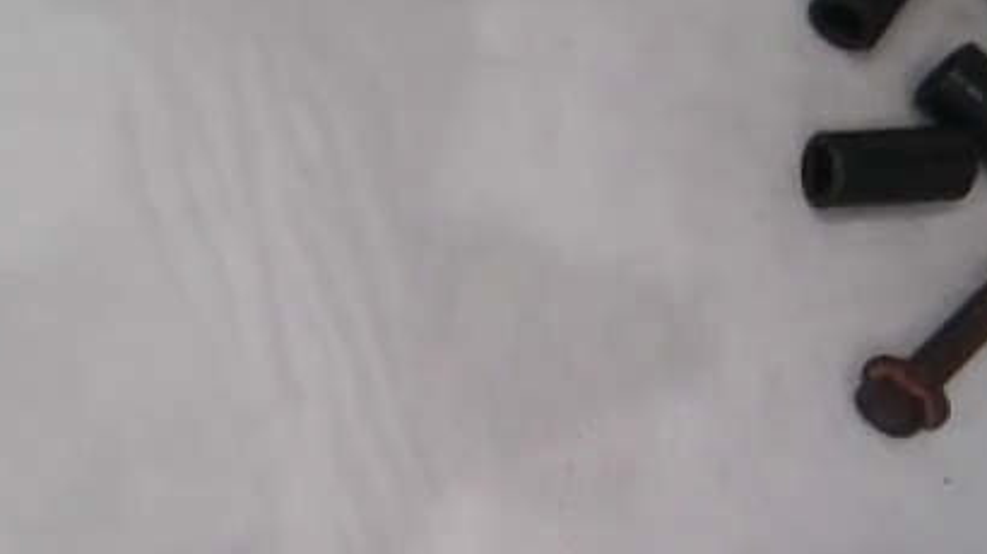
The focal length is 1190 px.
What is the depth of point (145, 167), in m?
0.253
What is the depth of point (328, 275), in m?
0.257
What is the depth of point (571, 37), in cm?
27.5
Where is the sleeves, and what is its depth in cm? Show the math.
Location: (889, 167)
Opposite edges: (887, 128), (891, 204)
Size in pixels = sqrt((891 - 887)^2 + (204 - 128)^2) = 76 px
Real size: about 1.7 cm
Depth = focal length * real size / size in pixels = 1190 * 1.7 / 76 = 26.6 cm
